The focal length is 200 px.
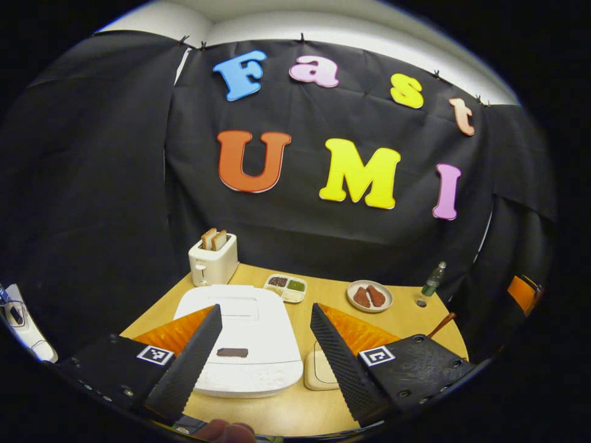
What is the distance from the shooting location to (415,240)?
82.5 cm

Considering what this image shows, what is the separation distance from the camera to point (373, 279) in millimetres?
903

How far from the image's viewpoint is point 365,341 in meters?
0.084

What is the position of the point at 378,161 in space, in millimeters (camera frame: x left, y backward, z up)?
(-366, -761, 291)

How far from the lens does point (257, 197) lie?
0.830 meters

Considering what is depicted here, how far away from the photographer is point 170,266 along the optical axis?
88.3cm

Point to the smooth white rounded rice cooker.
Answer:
(241, 344)

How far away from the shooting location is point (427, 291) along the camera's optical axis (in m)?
0.618

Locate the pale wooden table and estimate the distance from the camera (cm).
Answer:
(410,314), 59.2 cm

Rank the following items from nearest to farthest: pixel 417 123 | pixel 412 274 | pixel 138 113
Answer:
pixel 138 113
pixel 417 123
pixel 412 274

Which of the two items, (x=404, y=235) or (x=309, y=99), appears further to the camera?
(x=404, y=235)

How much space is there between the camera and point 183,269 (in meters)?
0.975

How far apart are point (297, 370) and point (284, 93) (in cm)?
102.8

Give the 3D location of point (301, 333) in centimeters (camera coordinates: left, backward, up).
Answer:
(-2.8, -48.5, -36.8)

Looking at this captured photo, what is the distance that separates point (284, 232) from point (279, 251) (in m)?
0.103

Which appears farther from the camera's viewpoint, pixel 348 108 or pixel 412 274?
pixel 412 274

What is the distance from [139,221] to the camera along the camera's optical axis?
67.5cm

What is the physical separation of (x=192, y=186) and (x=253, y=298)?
0.682m

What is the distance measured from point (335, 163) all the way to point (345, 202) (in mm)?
188
